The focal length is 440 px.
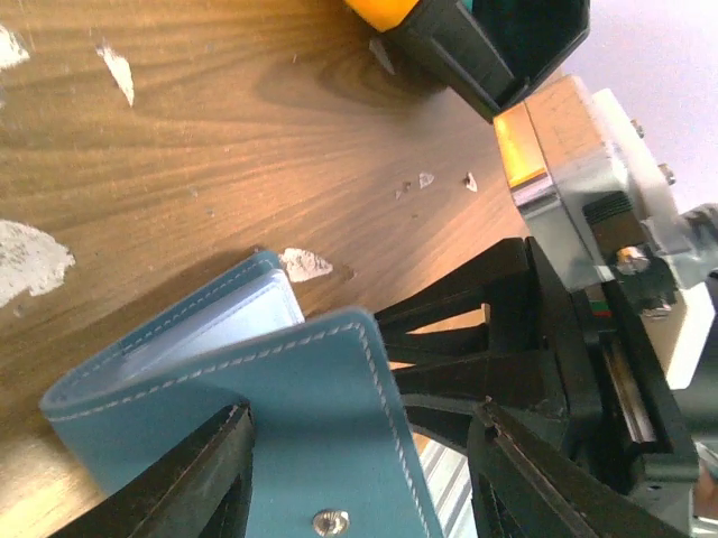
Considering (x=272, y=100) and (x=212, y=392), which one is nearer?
(x=212, y=392)

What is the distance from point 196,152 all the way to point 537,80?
201 millimetres

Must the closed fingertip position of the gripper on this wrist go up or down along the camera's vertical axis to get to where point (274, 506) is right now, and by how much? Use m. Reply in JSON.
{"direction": "down", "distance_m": 0.020}

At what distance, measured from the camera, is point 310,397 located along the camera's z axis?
8.9 centimetres

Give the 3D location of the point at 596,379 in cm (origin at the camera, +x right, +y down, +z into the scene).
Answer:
(7.2, 3.2, 13.1)

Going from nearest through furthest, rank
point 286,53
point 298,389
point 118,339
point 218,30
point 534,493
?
point 534,493, point 298,389, point 118,339, point 218,30, point 286,53

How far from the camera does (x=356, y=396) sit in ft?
0.29

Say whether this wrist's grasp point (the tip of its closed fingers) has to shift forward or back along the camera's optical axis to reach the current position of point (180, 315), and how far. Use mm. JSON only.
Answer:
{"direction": "forward", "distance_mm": 28}

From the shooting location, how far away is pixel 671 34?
0.49m

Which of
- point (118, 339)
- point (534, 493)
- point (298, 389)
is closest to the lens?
point (534, 493)

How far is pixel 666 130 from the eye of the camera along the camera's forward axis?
1.751 ft

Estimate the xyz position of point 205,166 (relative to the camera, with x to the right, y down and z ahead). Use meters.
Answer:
(-0.048, -0.034, 0.138)

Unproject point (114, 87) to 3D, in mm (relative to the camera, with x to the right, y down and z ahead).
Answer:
(-64, -49, 115)

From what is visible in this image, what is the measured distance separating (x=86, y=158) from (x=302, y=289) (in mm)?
85

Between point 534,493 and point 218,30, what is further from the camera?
point 218,30

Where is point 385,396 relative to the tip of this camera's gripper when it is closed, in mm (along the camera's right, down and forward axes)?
(5, -9, -6)

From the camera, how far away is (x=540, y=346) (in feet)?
0.50

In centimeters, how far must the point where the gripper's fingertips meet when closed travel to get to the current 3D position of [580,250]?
6.3

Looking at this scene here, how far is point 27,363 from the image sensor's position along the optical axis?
0.10m

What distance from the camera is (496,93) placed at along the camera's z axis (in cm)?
24.2

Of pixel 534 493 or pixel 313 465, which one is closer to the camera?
pixel 534 493

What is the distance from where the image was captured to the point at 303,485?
99mm

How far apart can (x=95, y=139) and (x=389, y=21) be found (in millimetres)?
113

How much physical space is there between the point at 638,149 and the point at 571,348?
6.5cm

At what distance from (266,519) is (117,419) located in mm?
41

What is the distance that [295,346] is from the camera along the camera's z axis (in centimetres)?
8.6
